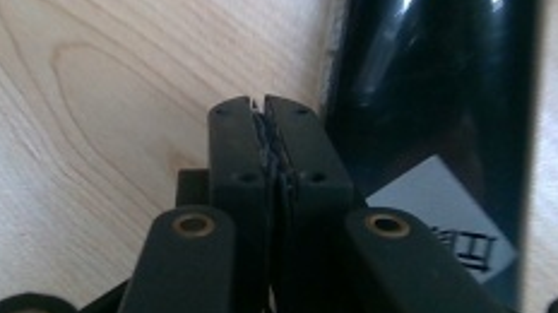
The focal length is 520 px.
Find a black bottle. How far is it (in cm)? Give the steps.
Position in the image: (429, 109)
Edges: (341, 51), (535, 64)
Span in the image = √((535 − 341)² + (64 − 51)²) = 194 px
Physical span ≈ 3.8 cm
Depth = focal length × physical span ÷ span in the image = 520 × 3.8 ÷ 194 = 10.2 cm
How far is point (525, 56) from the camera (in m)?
0.102
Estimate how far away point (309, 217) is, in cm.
7.5
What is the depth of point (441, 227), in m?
0.105
